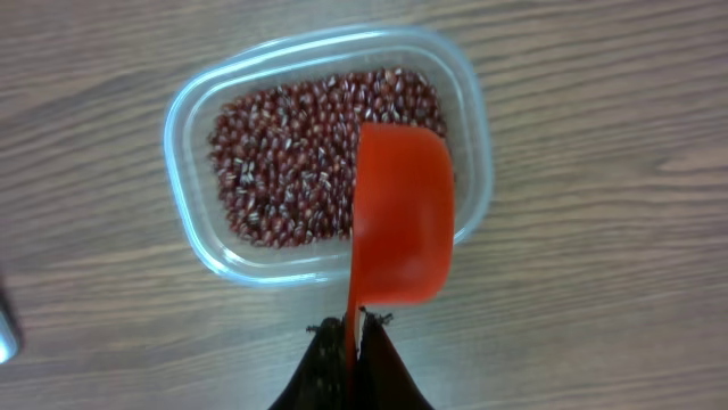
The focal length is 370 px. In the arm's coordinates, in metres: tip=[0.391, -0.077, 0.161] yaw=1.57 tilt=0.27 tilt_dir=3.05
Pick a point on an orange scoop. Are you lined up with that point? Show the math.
Orange scoop: at (390, 280)
Where the gripper would land: (356, 215)
Offset right in the picture ≈ 0.008 m
Offset up in the picture ≈ 0.014 m, after correcting for the viewing angle (in raw pixels, the point is below the landing spot)
Picture right, in the arm's axes = (cos(yaw), sin(yaw)) = (cos(1.57), sin(1.57)) = (0.001, 1.000)
Picture up, in the arm's axes = (-sin(yaw), cos(yaw)) = (-1.000, 0.001)
Move = offset right × picture right + offset up × picture up = 0.008 × (0.001, 1.000) + 0.014 × (-1.000, 0.001) = (-0.014, 0.008) m
Target = tip + move = (0.391, -0.077) + (-0.014, 0.008) = (0.377, -0.069) m
Length of the move = √((-0.014)² + 0.008²) = 0.016 m
Lined up (within 0.02 m)? 0.016 < 0.02, so yes
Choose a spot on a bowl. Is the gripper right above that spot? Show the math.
Bowl: at (314, 55)
Where the gripper would land: (356, 215)
Offset right in the picture ≈ -0.021 m
Offset up in the picture ≈ 0.092 m
Picture right, in the arm's axes = (cos(yaw), sin(yaw)) = (cos(1.57), sin(1.57)) = (0.001, 1.000)
Picture up, in the arm's axes = (-sin(yaw), cos(yaw)) = (-1.000, 0.001)
Move = offset right × picture right + offset up × picture up = -0.021 × (0.001, 1.000) + 0.092 × (-1.000, 0.001) = (-0.092, -0.021) m
Target = tip + move = (0.391, -0.077) + (-0.092, -0.021) = (0.299, -0.098) m
Length of the move = √((-0.092)² + (-0.021)²) = 0.094 m
Lined up (within 0.02 m)? 0.094 ≥ 0.02, so no
